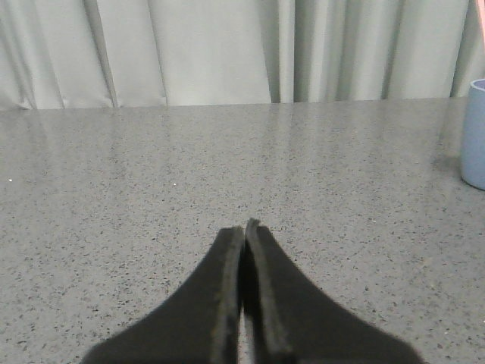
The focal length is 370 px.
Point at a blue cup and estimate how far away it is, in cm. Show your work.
Pixel: (474, 124)
Edges: (472, 81), (472, 185)
Size in the image = 185 - 81 = 104 px
True size ≈ 10.8 cm
Depth = focal length × true size / size in the image = 370 × 10.8 / 104 = 38.4 cm
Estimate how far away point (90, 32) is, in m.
0.61
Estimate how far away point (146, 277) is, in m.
0.28
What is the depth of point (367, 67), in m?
0.69
